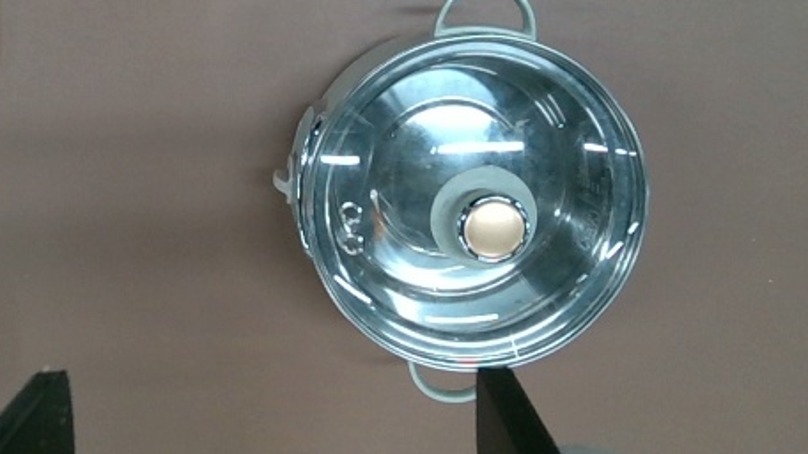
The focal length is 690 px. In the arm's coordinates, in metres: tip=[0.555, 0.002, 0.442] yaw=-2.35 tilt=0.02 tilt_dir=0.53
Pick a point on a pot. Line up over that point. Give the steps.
Pot: pixel (473, 217)
Where the gripper would land: (308, 163)
Error right in the picture ≈ 0.105 m
Error up in the picture ≈ -0.027 m
Picture right, in the arm's axes = (cos(yaw), sin(yaw)) = (cos(-2.35), sin(-2.35)) = (-0.703, -0.711)
Picture up, in the arm's axes = (-sin(yaw), cos(yaw)) = (0.711, -0.703)
Move = error right × picture right + error up × picture up = 0.105 × (-0.703, -0.711) + (-0.027) × (0.711, -0.703) = (-0.093, -0.056) m
Target = tip + move = (0.555, 0.002) + (-0.093, -0.056) = (0.462, -0.054) m
Length of the move = √((-0.093)² + (-0.056)²) = 0.109 m
Lined up before the move (within 0.02 m)? 0.109 ≥ 0.02, so no
